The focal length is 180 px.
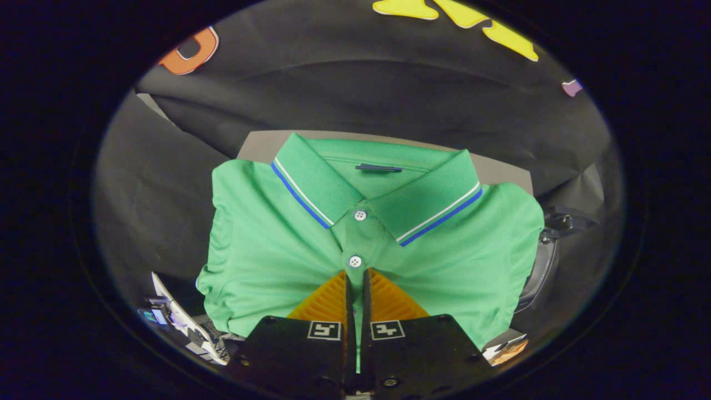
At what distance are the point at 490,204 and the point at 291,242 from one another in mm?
173

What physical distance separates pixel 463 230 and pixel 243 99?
2.421ft

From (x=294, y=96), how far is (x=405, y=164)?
1.806ft

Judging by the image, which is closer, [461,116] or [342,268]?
[342,268]

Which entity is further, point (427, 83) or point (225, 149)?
point (225, 149)

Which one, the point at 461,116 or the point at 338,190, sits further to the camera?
the point at 461,116

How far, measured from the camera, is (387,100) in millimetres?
476

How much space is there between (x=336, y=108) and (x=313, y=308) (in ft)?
2.11

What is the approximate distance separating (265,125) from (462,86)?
2.511 ft

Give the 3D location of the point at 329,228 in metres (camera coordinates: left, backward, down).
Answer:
(0.025, -0.139, 0.023)

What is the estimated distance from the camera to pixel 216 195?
5.67 inches

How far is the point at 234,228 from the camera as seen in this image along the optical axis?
0.471ft

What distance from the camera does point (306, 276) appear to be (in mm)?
132

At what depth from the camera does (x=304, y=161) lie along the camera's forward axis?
0.14 metres

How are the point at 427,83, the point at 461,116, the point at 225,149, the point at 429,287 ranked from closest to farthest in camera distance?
the point at 429,287, the point at 427,83, the point at 461,116, the point at 225,149

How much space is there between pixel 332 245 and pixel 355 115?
60.6 centimetres

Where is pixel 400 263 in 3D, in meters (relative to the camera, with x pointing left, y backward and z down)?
(-0.031, -0.131, 0.055)

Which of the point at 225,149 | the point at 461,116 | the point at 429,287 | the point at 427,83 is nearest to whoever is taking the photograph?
the point at 429,287

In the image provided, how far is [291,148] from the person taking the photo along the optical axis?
0.14 m

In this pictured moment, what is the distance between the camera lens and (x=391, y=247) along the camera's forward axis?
0.13 m

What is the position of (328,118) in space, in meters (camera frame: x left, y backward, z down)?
(0.125, -0.607, -0.371)

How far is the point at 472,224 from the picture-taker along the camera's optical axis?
12.5cm

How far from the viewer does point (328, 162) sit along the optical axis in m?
0.14
